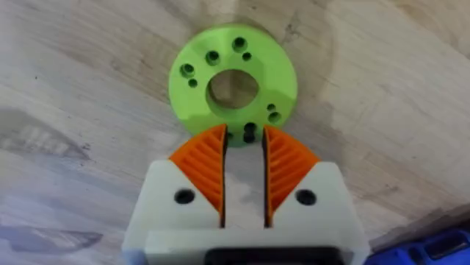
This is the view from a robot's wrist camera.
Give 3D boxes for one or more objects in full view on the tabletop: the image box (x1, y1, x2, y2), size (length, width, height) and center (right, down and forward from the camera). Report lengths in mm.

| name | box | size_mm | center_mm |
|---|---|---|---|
| green plastic ring | [169, 24, 297, 146] | [88, 84, 22] | [-3, -34, 197] |

